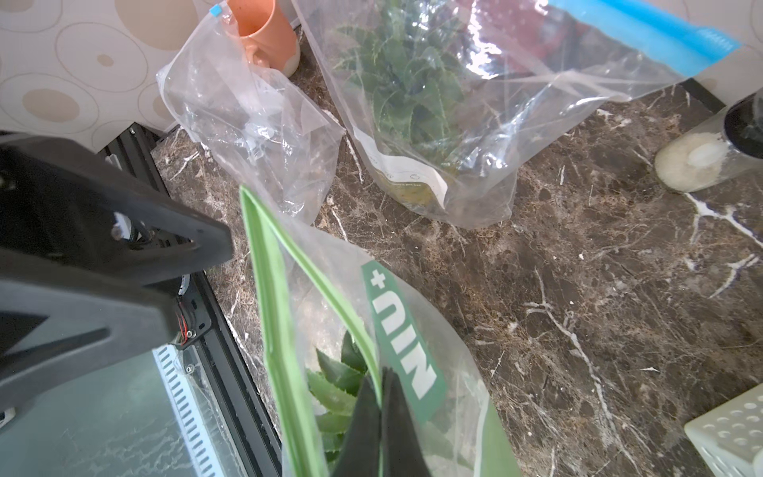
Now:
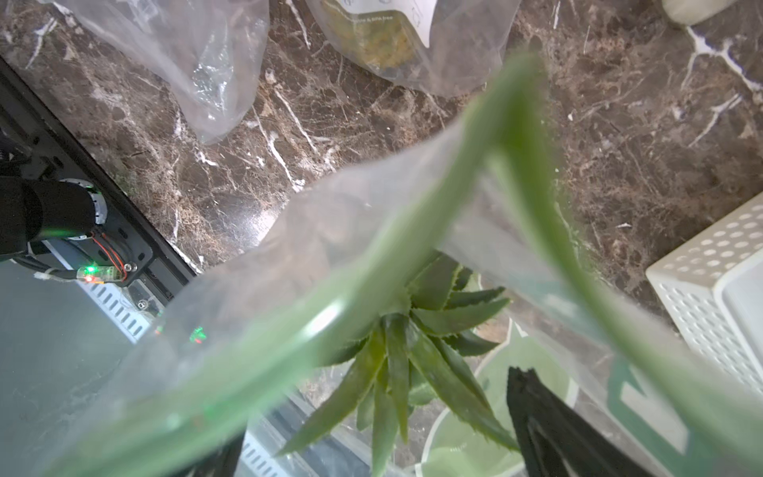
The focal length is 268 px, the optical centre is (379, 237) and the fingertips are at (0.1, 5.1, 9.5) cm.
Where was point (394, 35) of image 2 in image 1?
[422, 190]
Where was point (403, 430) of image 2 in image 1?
out of view
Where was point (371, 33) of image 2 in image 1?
[405, 188]
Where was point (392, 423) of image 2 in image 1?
out of view
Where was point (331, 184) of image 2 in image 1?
[363, 286]
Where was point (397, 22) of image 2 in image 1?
[424, 187]
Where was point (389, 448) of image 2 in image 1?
out of view
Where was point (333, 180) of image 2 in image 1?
[365, 283]
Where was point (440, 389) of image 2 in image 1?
out of view
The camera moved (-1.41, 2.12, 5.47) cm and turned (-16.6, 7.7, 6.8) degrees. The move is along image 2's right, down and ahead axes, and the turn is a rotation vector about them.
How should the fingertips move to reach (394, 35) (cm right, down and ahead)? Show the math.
Same point in image 1: (422, 190)
Lens distortion: small, but non-square pixels can throw off triangulation
Estimated depth ~ 22.5 cm
Right of the camera ~ 1.2 cm
Down from the camera ~ -15.8 cm
Offset = (right, down, depth) - fingertips = (1.2, -15.8, 22.5) - (0.1, 5.1, 9.5) = (1.1, -20.9, 13.0) cm
Between the fingers? no
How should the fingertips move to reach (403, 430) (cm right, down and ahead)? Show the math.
Same point in image 1: out of view, so can't triangulate
Estimated depth ~ 11.7 cm
Right of the camera ~ 1.0 cm
Down from the camera ~ 7.9 cm
Offset = (right, down, depth) - fingertips = (1.0, 7.9, 11.7) - (0.1, 5.1, 9.5) = (0.9, 2.8, 2.2) cm
Between the fingers? no
